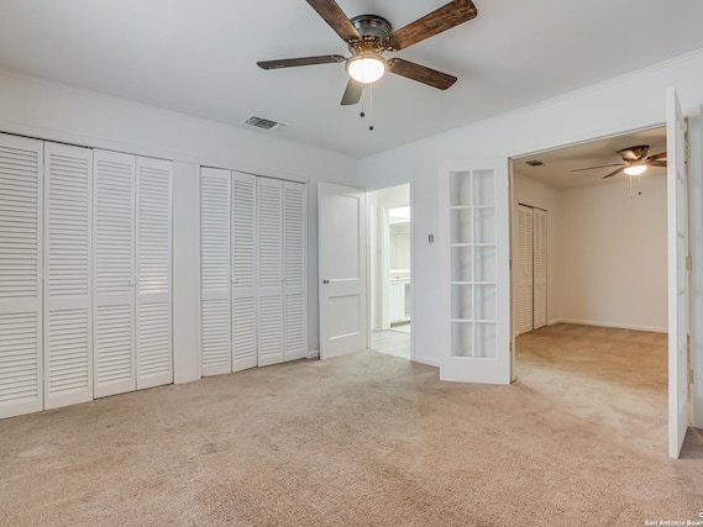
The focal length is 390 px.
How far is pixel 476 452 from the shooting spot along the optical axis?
2.34 m

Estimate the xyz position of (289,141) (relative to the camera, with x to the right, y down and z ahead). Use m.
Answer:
(-0.71, -1.41, 4.51)

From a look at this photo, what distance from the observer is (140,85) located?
312cm

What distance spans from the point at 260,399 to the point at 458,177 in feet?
9.07

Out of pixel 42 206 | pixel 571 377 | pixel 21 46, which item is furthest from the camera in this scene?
pixel 571 377

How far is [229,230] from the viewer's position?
13.3ft

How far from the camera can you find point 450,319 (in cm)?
380

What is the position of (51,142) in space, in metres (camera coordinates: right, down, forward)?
(-2.37, -0.96, 3.12)

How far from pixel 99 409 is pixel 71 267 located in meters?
1.15

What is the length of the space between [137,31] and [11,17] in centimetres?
68

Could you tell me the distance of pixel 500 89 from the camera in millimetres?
3191

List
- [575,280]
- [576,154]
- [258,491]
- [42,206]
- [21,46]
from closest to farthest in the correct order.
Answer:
[258,491]
[21,46]
[42,206]
[576,154]
[575,280]

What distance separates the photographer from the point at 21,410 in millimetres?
2980

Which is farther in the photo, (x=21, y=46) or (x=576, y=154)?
(x=576, y=154)

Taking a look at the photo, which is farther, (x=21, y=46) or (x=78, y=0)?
(x=21, y=46)

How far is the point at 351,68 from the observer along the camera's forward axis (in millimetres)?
2334

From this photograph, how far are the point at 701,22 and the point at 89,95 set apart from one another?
171 inches

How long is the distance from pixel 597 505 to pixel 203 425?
2397mm

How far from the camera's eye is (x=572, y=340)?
5600 millimetres

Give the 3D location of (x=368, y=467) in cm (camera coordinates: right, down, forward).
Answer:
(10, 113, 217)

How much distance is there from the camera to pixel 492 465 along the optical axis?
2.18 m

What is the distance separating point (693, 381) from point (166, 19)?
410cm

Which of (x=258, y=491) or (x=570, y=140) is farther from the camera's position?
(x=570, y=140)
